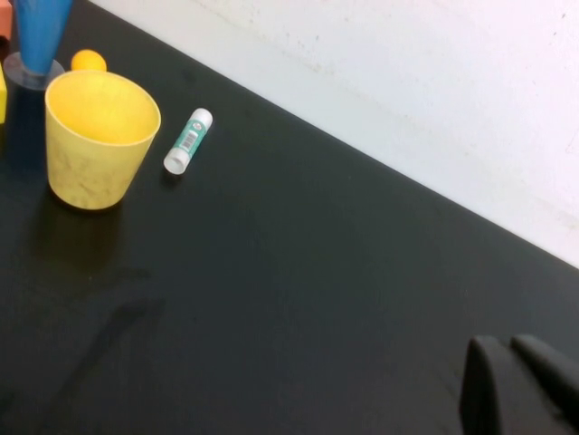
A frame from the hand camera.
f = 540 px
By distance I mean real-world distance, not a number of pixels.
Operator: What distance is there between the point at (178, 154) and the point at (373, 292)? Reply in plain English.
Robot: It comes to 22.2 centimetres.
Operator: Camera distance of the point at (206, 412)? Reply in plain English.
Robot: 37.2 centimetres or so.
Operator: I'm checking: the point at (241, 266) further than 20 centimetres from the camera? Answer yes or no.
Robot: Yes
